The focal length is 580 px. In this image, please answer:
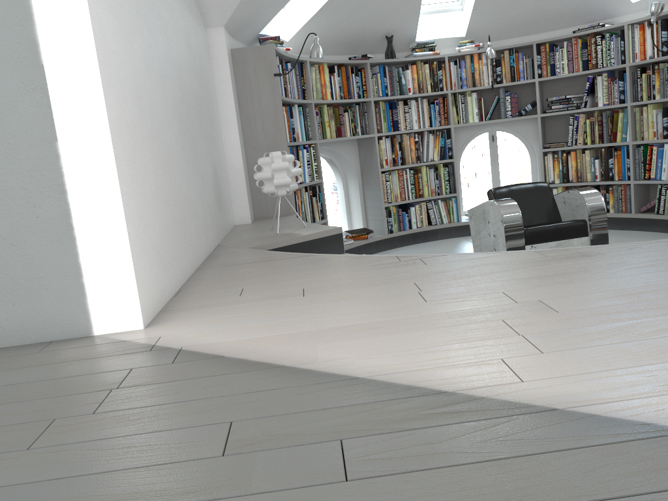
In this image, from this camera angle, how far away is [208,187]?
3.49 metres

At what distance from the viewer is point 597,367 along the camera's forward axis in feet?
3.96

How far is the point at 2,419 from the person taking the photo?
1304 mm

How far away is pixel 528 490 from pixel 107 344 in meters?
1.36

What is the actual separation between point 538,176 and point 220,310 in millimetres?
5569

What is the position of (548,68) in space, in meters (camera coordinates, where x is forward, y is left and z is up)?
(6.19, -2.30, 1.76)

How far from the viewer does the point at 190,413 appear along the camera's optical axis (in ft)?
4.00

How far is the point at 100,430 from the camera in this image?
1189 mm

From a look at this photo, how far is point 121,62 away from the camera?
202 cm

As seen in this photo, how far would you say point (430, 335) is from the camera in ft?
4.98

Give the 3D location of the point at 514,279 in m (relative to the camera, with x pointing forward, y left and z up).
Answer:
(1.97, -0.61, -0.16)

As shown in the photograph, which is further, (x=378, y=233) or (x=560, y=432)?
(x=378, y=233)

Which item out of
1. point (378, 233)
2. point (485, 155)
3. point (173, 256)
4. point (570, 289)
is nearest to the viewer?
point (570, 289)

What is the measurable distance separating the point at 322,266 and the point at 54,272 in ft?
3.61

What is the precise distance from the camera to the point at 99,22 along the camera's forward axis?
6.03 feet

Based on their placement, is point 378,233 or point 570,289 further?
point 378,233

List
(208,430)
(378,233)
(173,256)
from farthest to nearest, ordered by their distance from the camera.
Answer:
(378,233)
(173,256)
(208,430)

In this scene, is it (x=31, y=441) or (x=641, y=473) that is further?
(x=31, y=441)

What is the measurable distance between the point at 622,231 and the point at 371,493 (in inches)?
229

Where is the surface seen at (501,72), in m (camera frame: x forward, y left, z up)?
(6.37, -1.84, 1.77)

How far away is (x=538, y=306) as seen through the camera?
1.65m

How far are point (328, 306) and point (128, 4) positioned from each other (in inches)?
54.6

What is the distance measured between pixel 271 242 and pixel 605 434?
2.61 m
